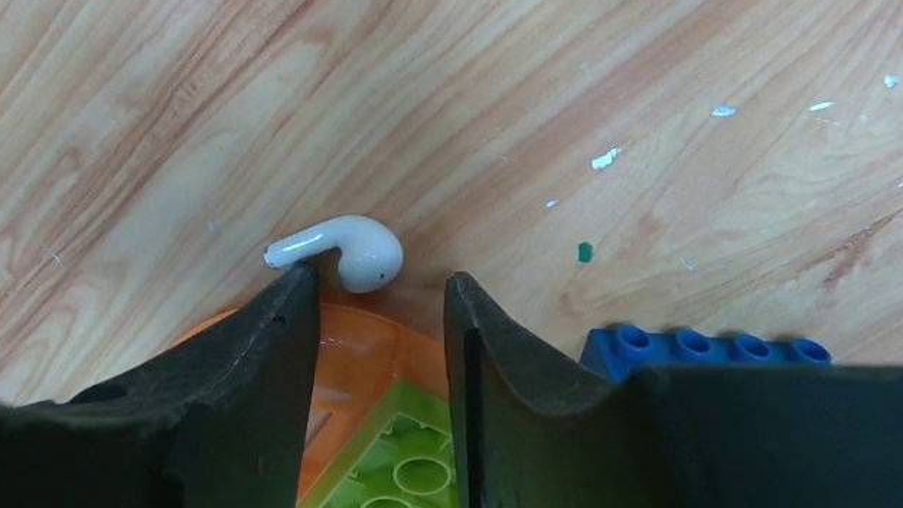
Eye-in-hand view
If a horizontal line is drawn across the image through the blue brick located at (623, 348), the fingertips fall above it.
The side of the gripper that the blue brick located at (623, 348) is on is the right.
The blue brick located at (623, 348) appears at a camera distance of 15.3 centimeters.
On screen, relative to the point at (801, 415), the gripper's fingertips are higher.
